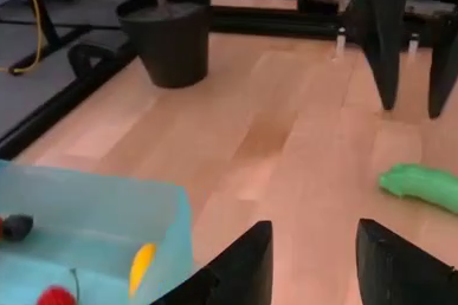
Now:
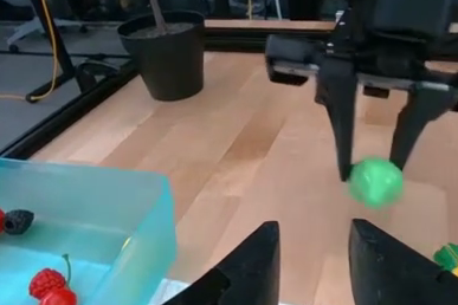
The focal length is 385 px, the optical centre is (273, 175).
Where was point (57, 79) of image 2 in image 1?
[42, 51]
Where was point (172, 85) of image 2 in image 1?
[175, 72]
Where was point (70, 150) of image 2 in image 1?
[68, 143]
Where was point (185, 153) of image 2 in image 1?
[193, 148]
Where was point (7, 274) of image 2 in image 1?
[7, 287]
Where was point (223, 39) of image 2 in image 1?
[226, 19]
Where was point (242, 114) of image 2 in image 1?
[251, 105]
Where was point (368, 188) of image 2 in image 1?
moved
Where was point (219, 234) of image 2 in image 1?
hidden
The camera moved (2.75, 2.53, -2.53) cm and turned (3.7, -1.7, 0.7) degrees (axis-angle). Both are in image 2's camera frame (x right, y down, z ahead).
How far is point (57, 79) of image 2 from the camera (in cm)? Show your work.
Match in image 1: (42, 51)
Lens distortion: small
Without the rotation = (42, 51) rotated by (-3.7, 1.7, -0.7) degrees = (60, 82)
Parallax in x = 60 - 57 = 3 px, too small to triangulate
Estimated depth ≈ 285.7 cm
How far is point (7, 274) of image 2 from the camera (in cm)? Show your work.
Match in image 1: (7, 287)
Lens distortion: small
Without the rotation = (7, 287) rotated by (-3.7, 1.7, -0.7) degrees = (20, 315)
Parallax in y = 315 - 274 = 41 px
Pixels from centre = 315 - 175 = 140 px
Depth = (focal length × move down - pixels from centre × move ahead) / parallax = (385 × 2.53 - 140 × (-2.53)) / 41 = (974.05 - (-354.2)) / 41 = 1328.25 / 41 = 32.4 cm
